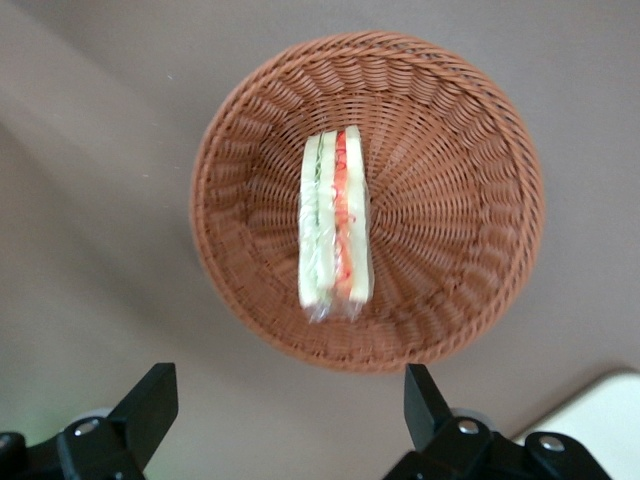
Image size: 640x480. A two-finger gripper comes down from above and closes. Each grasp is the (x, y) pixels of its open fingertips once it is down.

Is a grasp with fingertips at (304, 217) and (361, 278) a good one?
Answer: No

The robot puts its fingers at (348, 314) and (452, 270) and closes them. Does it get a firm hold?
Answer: No

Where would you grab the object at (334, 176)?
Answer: [[293, 255], [375, 242]]

